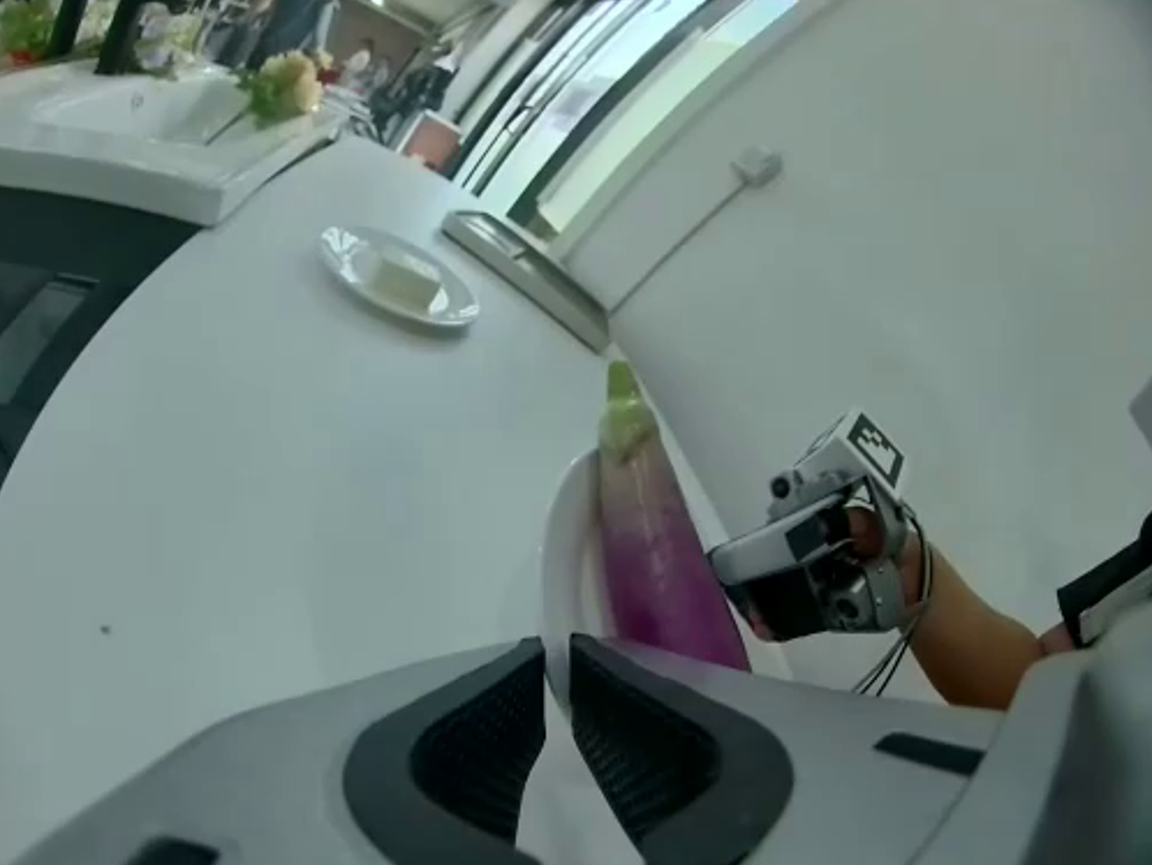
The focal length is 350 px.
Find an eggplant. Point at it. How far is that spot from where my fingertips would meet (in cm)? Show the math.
Where the fingertips would meet: pixel (568, 627), depth: about 11.0 cm
Eggplant: pixel (669, 597), depth: about 12.8 cm
Ahead = object depth - fingertip depth = 12.8 - 11.0 = 1.8 cm
Right of the fingertips: about 4.1 cm
Down from the fingertips: about -0.2 cm
Distance = sqrt(ahead^2 + right^2 + down^2) = sqrt(1.8^2 + 4.1^2 + (-0.2)^2) = 4.5 cm
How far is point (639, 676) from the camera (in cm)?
7.9
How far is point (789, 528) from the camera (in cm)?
18.6
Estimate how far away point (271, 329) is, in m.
0.17
